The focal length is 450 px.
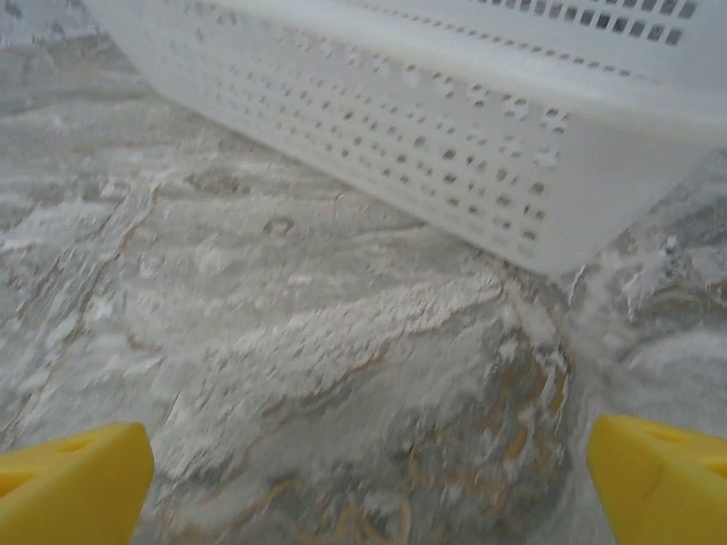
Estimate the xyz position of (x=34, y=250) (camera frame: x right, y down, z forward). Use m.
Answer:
(-0.163, -0.011, 0.217)

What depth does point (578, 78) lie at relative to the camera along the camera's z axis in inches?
3.51

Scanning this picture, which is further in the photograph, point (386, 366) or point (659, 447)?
point (386, 366)

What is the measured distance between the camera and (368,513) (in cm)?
13.8

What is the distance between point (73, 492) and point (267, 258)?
14.0 centimetres

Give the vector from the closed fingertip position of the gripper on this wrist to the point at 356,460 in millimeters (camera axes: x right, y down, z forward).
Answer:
(-4, 27, 54)

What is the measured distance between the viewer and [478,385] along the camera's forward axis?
0.529 feet

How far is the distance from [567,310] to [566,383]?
3.2cm

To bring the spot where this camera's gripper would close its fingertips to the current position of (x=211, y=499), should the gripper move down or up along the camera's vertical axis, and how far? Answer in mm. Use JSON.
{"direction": "down", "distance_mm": 38}

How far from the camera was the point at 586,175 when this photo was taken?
0.385ft

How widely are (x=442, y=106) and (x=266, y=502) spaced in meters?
0.134

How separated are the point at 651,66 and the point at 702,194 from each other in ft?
0.314

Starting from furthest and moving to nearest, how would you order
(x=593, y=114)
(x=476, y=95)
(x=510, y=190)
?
(x=510, y=190), (x=476, y=95), (x=593, y=114)

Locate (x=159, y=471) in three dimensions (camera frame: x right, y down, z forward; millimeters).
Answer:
(-70, 67, 149)

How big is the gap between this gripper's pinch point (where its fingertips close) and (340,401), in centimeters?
6.9

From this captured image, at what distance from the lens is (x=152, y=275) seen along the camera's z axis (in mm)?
203

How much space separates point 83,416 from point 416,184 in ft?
0.504

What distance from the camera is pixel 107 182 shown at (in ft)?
0.806

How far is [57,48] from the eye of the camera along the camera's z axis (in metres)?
0.354

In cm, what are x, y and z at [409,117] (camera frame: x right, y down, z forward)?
(1.4, -5.0, 14.3)

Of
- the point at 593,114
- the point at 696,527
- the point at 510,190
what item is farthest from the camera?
the point at 510,190

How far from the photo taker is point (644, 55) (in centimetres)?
26.1

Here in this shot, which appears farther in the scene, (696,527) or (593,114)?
(593,114)

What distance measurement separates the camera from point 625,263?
19.0 cm

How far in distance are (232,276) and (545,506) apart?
15.0 cm

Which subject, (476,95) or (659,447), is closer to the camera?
(659,447)

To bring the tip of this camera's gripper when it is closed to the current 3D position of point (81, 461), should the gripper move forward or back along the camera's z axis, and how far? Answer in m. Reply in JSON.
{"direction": "back", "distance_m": 0.019}
